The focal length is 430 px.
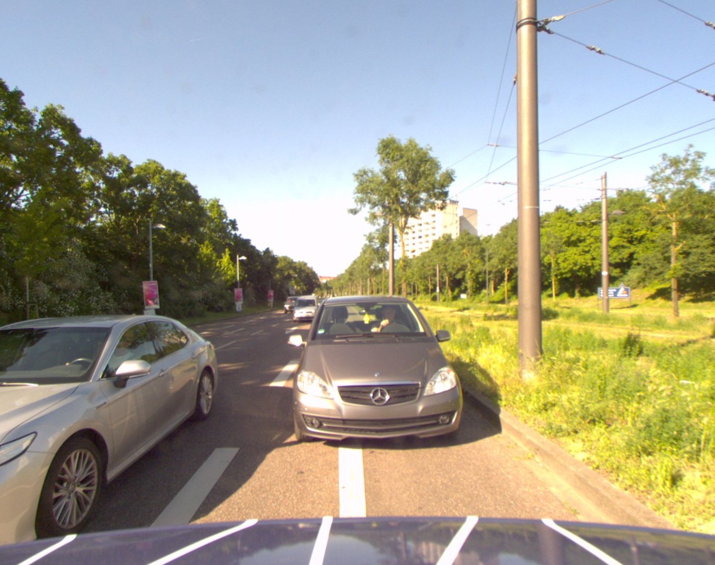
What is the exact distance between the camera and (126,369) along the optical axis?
13.1ft

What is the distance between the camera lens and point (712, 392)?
18.9 ft

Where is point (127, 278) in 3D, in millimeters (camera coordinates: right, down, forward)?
(-15855, -266, 28188)

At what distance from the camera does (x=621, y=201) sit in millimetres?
55696

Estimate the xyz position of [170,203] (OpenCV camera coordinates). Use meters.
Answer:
(-12.50, -5.15, 27.75)

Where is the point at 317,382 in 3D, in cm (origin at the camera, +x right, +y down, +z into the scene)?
(-43, 103, 433)

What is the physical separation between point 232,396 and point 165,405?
3294 mm

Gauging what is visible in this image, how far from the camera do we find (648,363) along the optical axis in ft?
30.4

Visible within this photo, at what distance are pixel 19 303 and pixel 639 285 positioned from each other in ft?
173

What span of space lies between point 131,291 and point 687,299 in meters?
44.4

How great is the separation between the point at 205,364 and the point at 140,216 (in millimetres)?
30691

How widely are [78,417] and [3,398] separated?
2.64 ft

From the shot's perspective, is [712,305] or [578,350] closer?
[578,350]

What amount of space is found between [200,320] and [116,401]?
30.1 meters

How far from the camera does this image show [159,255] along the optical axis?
2854 centimetres

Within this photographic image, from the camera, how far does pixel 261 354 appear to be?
12905 mm

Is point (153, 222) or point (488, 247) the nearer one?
point (153, 222)

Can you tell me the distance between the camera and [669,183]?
72.5 ft

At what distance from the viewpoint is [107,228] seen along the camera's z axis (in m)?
31.8

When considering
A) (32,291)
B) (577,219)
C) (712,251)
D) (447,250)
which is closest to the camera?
(32,291)

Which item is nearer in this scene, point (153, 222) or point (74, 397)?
point (74, 397)

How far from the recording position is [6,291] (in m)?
18.3

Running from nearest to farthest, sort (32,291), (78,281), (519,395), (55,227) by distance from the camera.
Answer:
(519,395) < (55,227) < (32,291) < (78,281)
